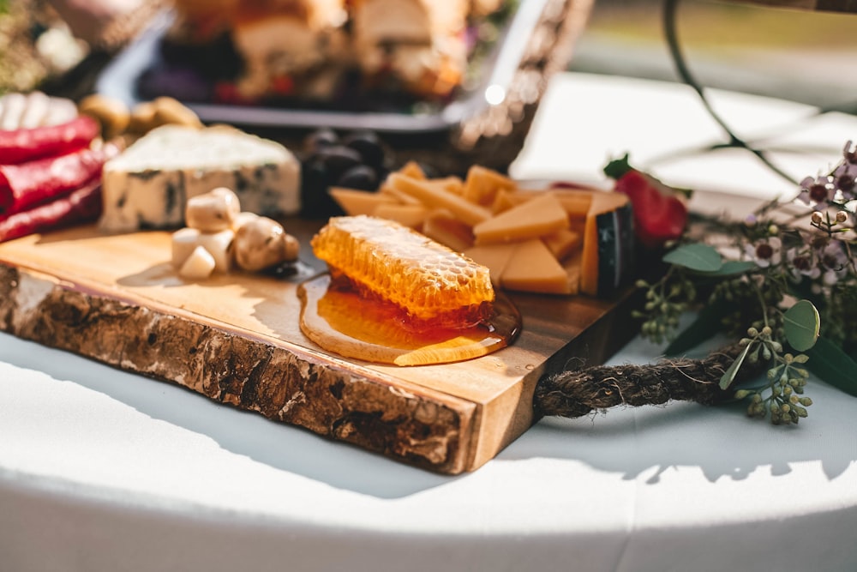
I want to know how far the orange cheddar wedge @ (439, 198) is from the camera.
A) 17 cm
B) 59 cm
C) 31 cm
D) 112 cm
B) 59 cm
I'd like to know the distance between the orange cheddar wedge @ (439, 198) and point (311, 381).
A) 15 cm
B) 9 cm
A) 15 cm
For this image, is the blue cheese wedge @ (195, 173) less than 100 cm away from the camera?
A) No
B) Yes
B) Yes
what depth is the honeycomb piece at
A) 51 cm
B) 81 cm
A) 51 cm
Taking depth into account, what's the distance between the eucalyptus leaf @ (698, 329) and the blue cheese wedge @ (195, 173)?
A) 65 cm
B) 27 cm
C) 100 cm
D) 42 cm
B) 27 cm
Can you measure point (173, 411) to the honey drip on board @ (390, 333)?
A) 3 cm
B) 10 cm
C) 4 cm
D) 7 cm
B) 10 cm
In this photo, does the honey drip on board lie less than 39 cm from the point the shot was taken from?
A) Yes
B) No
B) No
